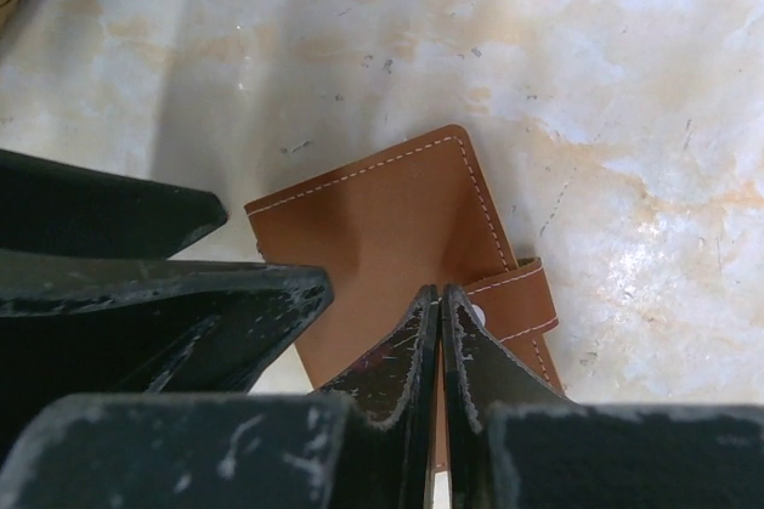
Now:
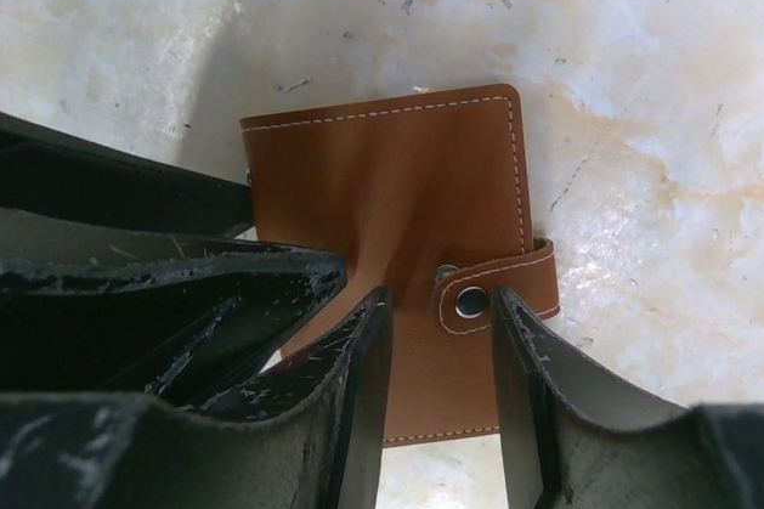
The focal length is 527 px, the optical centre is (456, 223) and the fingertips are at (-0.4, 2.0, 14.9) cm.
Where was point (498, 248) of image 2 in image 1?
[486, 269]
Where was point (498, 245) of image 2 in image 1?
[485, 267]
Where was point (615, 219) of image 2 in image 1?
[602, 237]
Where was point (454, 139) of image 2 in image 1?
[426, 180]
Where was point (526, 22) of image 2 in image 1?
[495, 67]
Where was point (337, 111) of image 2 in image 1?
[324, 178]
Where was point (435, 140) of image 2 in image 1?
[410, 184]
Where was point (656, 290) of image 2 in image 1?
[651, 301]
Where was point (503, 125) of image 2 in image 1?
[460, 161]
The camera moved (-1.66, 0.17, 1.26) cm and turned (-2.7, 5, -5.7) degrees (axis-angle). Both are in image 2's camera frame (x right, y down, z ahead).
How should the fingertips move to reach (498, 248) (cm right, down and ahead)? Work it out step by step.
Match in image 1: (486, 269)
Lens distortion: small
Corrected for the turn = (486, 269) rotated by (2.7, -5, 5.7) degrees = (437, 245)
Shift in x = 437 - 498 = -61 px
Pixels from centre = 437 - 456 = -19 px
Depth = (focal length · move right - pixels from centre · move ahead) / shift = (527 · (-1.66) - (-19) · 1.26) / (-61) = (-874.82 - (-23.94)) / (-61) = -850.88 / (-61) = 13.9 cm
Right of the camera = (x - centre x) · depth / focal length = (498 - 456) · 13.9 / 527 = 1.1 cm
Down from the camera = (y - centre y) · depth / focal length = (248 - 223) · 13.9 / 527 = 0.7 cm
Offset = (right, down, depth) - fingertips = (1.1, 0.7, 13.9) - (-0.4, 2.0, 14.9) = (1.5, -1.3, -1.0) cm
Between the fingers? maybe
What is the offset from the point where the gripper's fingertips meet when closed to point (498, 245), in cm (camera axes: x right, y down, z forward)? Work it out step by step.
Match in image 1: (485, 267)
Lens distortion: small
Corrected for the turn = (485, 267) rotated by (2.7, -5, 5.7) degrees = (436, 242)
Shift in x = 436 - 498 = -62 px
Pixels from centre = 436 - 456 = -20 px
Depth = (focal length · move right - pixels from centre · move ahead) / shift = (527 · (-1.66) - (-20) · 1.26) / (-62) = (-874.82 - (-25.2)) / (-62) = -849.62 / (-62) = 13.7 cm
Right of the camera = (x - centre x) · depth / focal length = (498 - 456) · 13.7 / 527 = 1.1 cm
Down from the camera = (y - centre y) · depth / focal length = (245 - 223) · 13.7 / 527 = 0.6 cm
Offset = (right, down, depth) - fingertips = (1.1, 0.6, 13.7) - (-0.4, 2.0, 14.9) = (1.5, -1.4, -1.2) cm
Between the fingers? no
